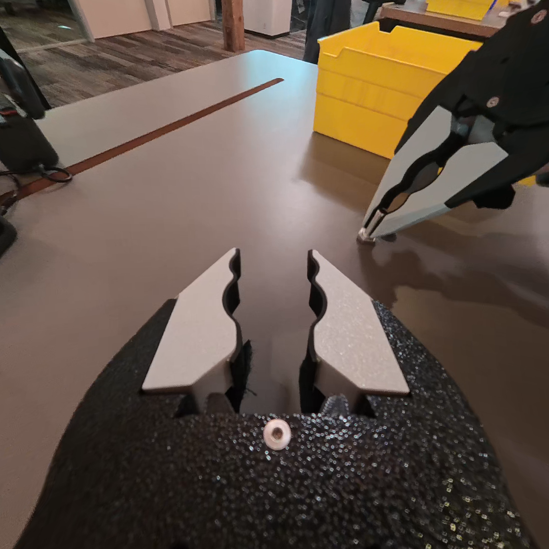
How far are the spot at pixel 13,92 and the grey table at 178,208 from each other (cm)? Close to 20.2 centimeters.
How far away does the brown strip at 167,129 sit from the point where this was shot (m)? Around 0.339 meters.
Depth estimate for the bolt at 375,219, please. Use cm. Depth: 21.2 centimeters.
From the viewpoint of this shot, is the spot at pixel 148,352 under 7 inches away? Yes
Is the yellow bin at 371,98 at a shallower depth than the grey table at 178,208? No
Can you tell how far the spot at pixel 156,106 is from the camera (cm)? Estimated at 37.7 centimeters.
